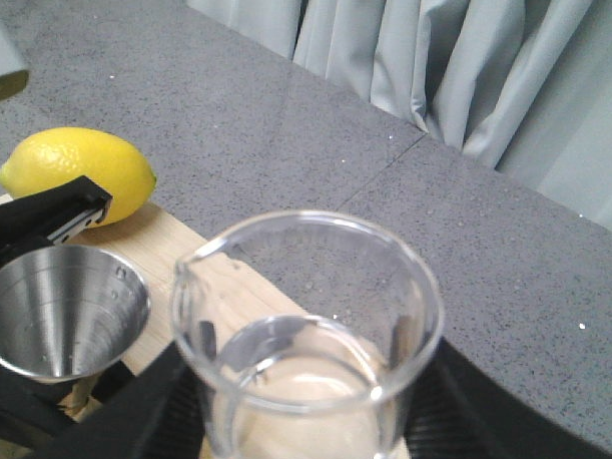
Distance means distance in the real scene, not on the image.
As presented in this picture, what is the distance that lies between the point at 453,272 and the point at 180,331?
1.134 ft

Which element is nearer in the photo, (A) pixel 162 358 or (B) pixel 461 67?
(A) pixel 162 358

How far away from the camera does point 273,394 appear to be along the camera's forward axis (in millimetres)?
131

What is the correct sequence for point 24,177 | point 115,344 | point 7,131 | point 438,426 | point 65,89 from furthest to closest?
point 65,89 → point 7,131 → point 24,177 → point 115,344 → point 438,426

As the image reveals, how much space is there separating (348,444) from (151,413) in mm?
37

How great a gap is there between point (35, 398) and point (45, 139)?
6.89 inches

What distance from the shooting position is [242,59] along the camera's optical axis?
0.600 metres

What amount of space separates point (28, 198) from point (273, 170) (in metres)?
0.261

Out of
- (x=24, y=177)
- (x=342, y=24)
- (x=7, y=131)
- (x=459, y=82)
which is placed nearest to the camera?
(x=24, y=177)

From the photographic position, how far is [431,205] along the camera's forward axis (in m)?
0.468

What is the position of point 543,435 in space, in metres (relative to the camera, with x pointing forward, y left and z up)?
(0.069, -0.033, -0.029)

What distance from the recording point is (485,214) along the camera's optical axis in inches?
18.85

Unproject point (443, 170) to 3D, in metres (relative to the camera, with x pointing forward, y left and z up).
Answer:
(0.519, -0.145, 0.062)

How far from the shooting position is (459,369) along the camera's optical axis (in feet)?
0.292

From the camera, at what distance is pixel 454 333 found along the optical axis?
1.183ft

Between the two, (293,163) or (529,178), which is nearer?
(293,163)

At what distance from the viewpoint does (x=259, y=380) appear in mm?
134

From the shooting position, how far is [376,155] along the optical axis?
51.1cm

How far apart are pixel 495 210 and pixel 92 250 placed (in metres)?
0.415

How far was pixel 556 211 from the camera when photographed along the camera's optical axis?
50.9 centimetres

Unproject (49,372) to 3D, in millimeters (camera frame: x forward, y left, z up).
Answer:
(166, 85, -47)

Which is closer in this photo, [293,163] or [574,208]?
[293,163]

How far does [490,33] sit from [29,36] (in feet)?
1.559
